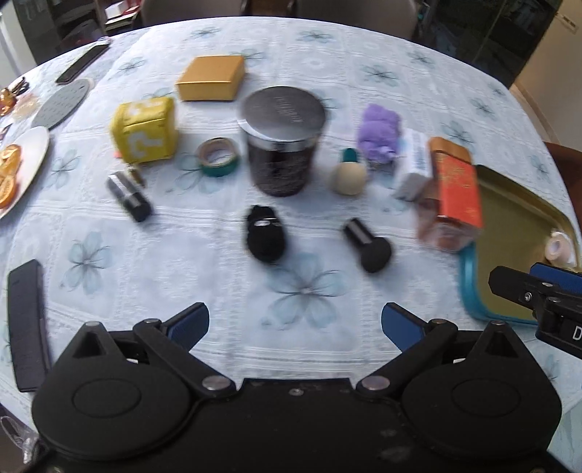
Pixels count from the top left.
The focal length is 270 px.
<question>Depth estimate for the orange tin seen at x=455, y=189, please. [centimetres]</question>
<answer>24.9 centimetres</answer>
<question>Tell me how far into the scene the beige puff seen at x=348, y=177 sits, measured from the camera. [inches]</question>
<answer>11.1 inches</answer>
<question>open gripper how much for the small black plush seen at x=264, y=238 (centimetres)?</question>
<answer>3.6 centimetres</answer>
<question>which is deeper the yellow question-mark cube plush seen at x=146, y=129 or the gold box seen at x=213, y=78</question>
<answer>The gold box</answer>
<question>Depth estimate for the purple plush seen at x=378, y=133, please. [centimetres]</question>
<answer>30.2 centimetres</answer>
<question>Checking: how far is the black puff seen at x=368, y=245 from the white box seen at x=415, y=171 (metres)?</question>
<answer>0.100 metres</answer>
